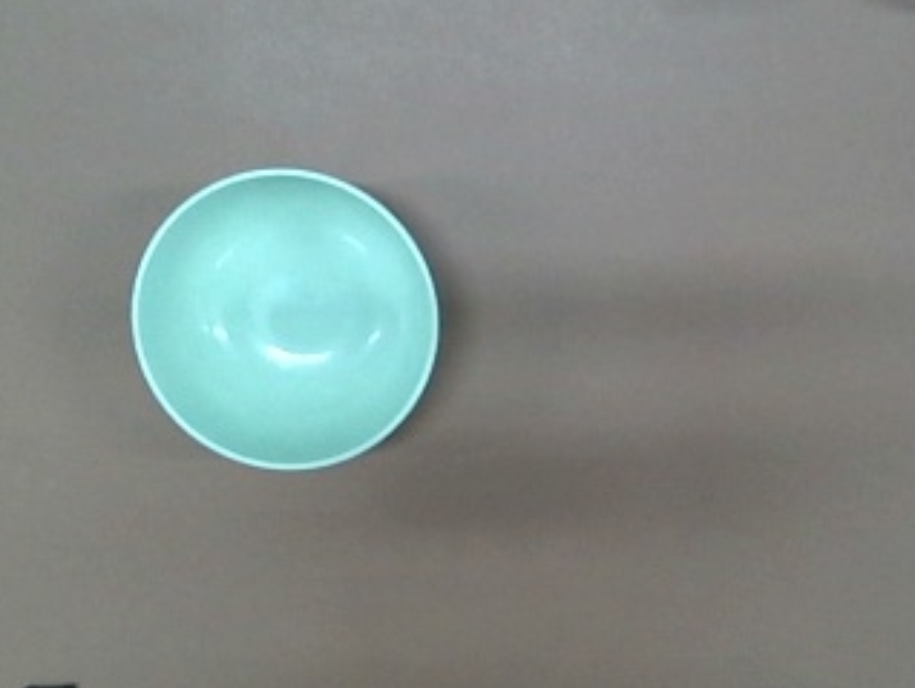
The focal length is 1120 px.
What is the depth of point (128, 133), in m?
0.53
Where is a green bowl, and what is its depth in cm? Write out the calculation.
Pixel: (286, 320)
Edge pixels: (133, 319), (435, 319)
Size in pixels = 435 - 133 = 302 px
Actual size ≈ 13.4 cm
Depth = focal length · actual size / size in pixels = 1120 · 13.4 / 302 = 49.7 cm
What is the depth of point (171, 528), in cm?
56.4
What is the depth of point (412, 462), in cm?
55.6
